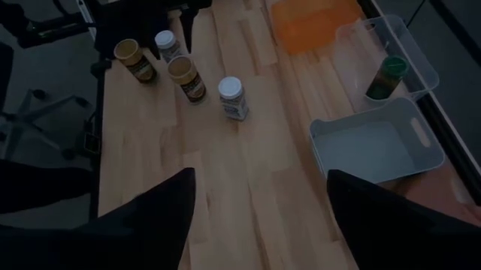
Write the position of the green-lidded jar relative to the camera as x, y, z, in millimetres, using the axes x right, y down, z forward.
270, -119, 438

